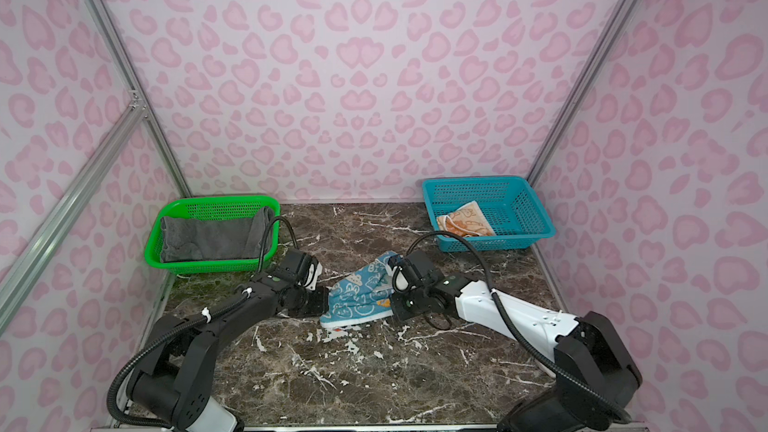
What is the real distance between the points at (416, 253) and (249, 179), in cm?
70.3
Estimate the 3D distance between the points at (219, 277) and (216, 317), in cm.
54.8
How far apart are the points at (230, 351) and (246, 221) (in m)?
0.416
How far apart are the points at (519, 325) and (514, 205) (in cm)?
76.9
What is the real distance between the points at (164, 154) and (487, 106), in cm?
98.0
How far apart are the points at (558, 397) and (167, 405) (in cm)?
52.8
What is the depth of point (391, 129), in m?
1.054
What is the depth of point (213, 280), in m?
1.030
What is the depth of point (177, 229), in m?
1.021
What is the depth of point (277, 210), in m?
1.090
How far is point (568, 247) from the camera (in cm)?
103.7
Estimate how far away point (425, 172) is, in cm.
118.0
